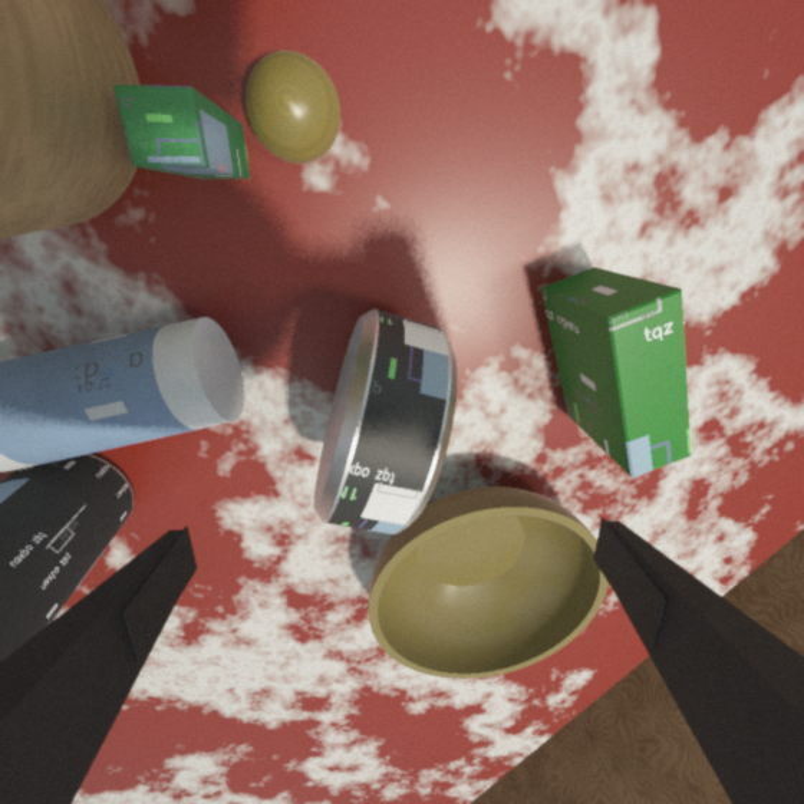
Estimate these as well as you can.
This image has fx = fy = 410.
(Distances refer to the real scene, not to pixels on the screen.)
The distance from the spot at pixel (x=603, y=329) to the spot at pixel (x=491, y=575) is 18.8 centimeters.
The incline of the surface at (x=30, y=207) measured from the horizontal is 86 deg.
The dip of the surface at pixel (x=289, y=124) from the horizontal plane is 24 deg.
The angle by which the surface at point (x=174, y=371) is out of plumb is 65 deg.
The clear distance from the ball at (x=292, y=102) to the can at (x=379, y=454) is 5.6 centimeters.
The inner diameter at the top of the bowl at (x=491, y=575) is 12.3 centimeters.
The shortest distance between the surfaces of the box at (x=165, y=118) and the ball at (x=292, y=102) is 0.6 centimeters.
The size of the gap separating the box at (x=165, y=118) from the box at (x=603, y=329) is 13.4 centimeters.
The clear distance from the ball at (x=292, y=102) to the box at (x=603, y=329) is 10.7 centimeters.
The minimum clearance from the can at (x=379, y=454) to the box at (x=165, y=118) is 6.2 centimeters.
